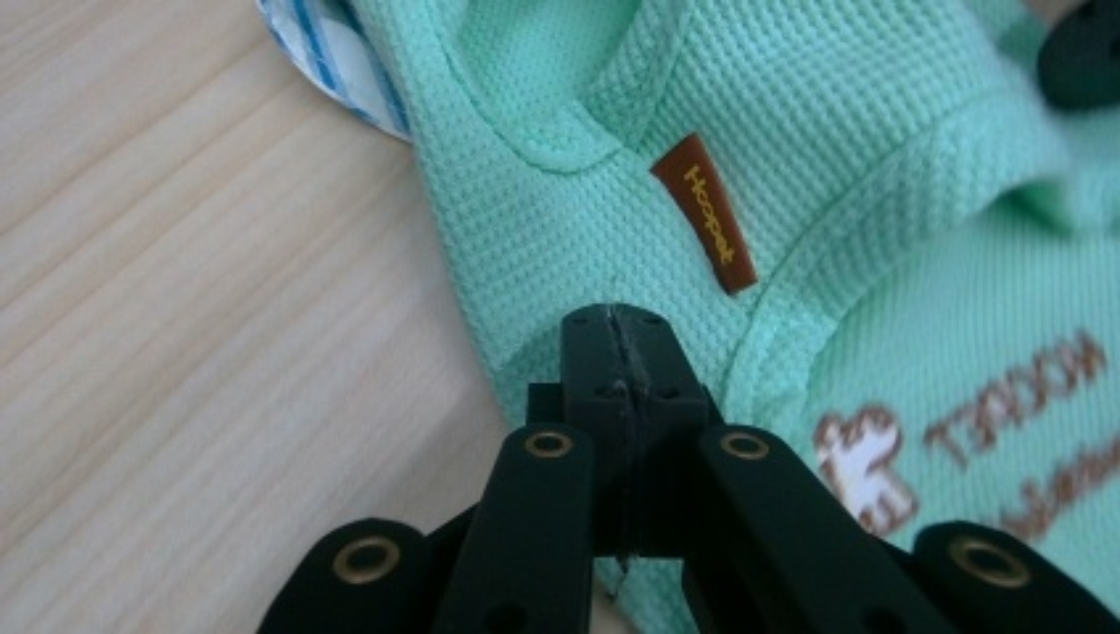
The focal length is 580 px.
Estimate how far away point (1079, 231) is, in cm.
12.7
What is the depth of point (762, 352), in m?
0.100
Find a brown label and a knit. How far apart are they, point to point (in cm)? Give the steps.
Brown label: pixel (709, 210), depth ≈ 11.0 cm
Knit: pixel (857, 159), depth ≈ 11.0 cm
Gap in the image plane ≈ 3.0 cm
Depth gap = 11.0 − 11.0 = 0.0 cm
Straight-line distance = √(gap in the image plane² + depth gap²) = √(3.0² + 0.0²) = 3.0 cm
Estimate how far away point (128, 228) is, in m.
0.123
